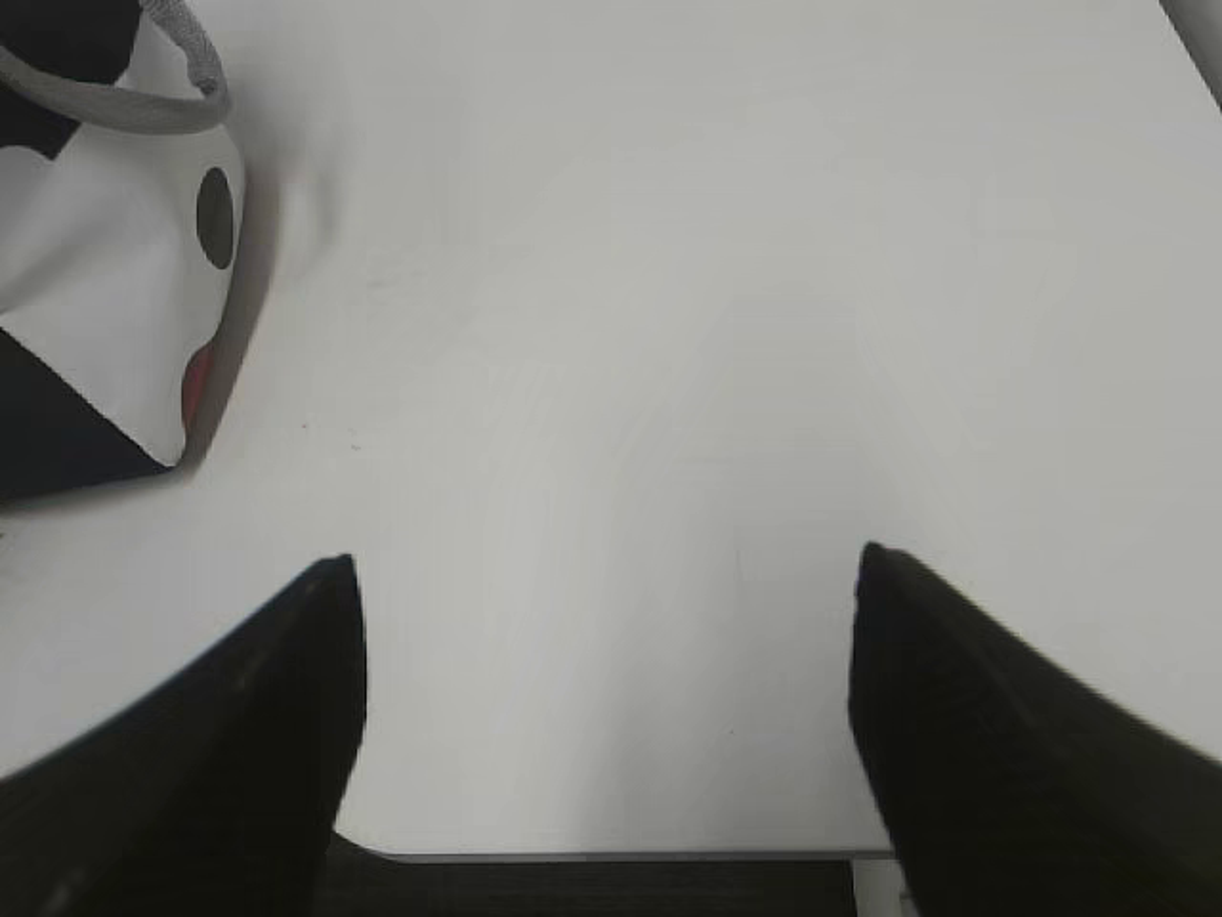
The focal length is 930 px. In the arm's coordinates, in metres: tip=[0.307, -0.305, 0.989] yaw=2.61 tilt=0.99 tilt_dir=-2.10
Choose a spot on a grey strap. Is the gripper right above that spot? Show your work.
Grey strap: pixel (107, 106)
Spot straight below the gripper: (599, 871)
Offset right in the image ≈ -0.179 m
Offset up in the image ≈ 0.246 m
Image right, in the arm's axes = (cos(yaw), sin(yaw)) = (cos(2.61), sin(2.61)) = (-0.862, 0.507)
Image up, in the arm's axes = (-sin(yaw), cos(yaw)) = (-0.507, -0.862)
Move = offset right × image right + offset up × image up = -0.179 × (-0.862, 0.507) + 0.246 × (-0.507, -0.862) = (0.030, -0.303) m
New position = tip + move = (0.307, -0.305) + (0.030, -0.303) = (0.337, -0.608) m
Length of the move = √(0.030² + (-0.303)²) = 0.304 m
Lined up (within 0.02 m)? 0.304 ≥ 0.02, so no
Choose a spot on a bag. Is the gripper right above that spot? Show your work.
Bag: pixel (121, 180)
Spot straight below the gripper: (599, 871)
Offset right in the image ≈ -0.187 m
Offset up in the image ≈ 0.243 m
Image right, in the arm's axes = (cos(yaw), sin(yaw)) = (cos(2.61), sin(2.61)) = (-0.862, 0.507)
Image up, in the arm's axes = (-sin(yaw), cos(yaw)) = (-0.507, -0.862)
Move = offset right × image right + offset up × image up = -0.187 × (-0.862, 0.507) + 0.243 × (-0.507, -0.862) = (0.038, -0.304) m
New position = tip + move = (0.307, -0.305) + (0.038, -0.304) = (0.345, -0.609) m
Length of the move = √(0.038² + (-0.304)²) = 0.306 m
Lined up (within 0.02 m)? 0.306 ≥ 0.02, so no
